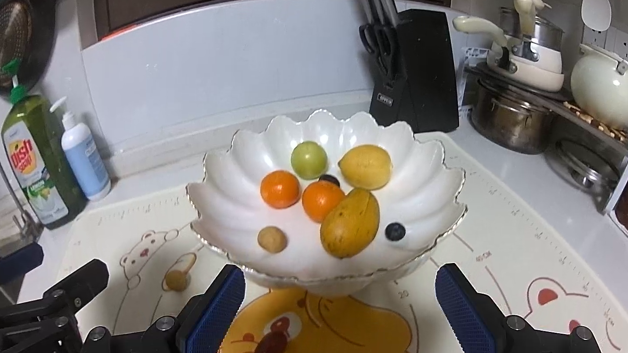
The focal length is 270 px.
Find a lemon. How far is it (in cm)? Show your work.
Location: (364, 166)
Edges: (342, 176), (391, 159)
Size in the image = sqrt((391 - 342)^2 + (176 - 159)^2) = 52 px
Physical size ≈ 6.1 cm
Depth = focal length * physical size / size in the image = 270 * 6.1 / 52 = 31.7 cm
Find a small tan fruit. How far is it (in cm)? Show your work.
Location: (272, 239)
Edges: (261, 230), (284, 249)
Size in the image = sqrt((284 - 261)^2 + (249 - 230)^2) = 30 px
Physical size ≈ 2.9 cm
Depth = focal length * physical size / size in the image = 270 * 2.9 / 30 = 26.1 cm
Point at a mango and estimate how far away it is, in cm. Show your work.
Location: (350, 223)
Edges: (333, 207), (370, 243)
Size in the image = sqrt((370 - 333)^2 + (243 - 207)^2) = 52 px
Physical size ≈ 4.8 cm
Depth = focal length * physical size / size in the image = 270 * 4.8 / 52 = 24.9 cm
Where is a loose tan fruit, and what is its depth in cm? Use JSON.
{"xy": [176, 279], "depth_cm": 21.7}
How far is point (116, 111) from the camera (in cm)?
33.2
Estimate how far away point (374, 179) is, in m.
0.314
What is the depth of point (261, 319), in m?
0.211
